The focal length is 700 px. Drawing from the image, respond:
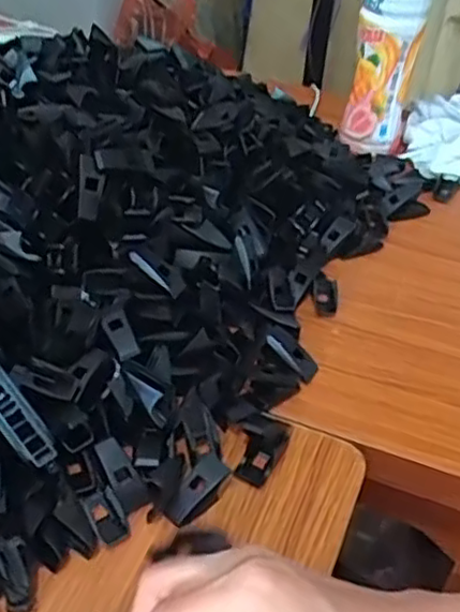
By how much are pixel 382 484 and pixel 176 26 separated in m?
1.576

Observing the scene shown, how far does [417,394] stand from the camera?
1.505 ft

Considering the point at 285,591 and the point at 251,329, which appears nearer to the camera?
the point at 285,591

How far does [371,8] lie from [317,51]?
72.8 cm

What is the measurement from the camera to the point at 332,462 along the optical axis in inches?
15.99

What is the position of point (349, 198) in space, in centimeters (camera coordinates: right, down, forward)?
(10.0, -9.0, 59.4)

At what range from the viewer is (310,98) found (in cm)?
78.2

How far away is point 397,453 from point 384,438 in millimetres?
12

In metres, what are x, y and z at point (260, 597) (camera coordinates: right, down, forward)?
(0.012, 0.115, 0.268)

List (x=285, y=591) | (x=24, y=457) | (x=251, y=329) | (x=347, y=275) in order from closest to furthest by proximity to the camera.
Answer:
(x=285, y=591) < (x=24, y=457) < (x=251, y=329) < (x=347, y=275)

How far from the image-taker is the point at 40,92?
0.550m

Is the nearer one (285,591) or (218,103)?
(285,591)

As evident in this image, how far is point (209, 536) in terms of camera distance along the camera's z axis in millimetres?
357

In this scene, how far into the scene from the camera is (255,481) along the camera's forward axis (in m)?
0.391

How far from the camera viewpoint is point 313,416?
0.439 m

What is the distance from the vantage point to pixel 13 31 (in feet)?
2.756

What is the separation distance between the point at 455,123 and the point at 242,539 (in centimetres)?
49.3

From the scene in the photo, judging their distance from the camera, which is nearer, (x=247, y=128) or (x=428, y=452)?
(x=428, y=452)

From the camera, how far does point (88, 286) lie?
0.455m

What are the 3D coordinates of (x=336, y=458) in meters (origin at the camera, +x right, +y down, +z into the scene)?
(0.063, 0.090, 0.408)

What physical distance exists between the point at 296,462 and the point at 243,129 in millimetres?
301

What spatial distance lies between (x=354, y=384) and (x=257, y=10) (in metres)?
1.525

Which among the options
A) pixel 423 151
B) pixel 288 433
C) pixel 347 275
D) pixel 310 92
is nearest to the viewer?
pixel 288 433
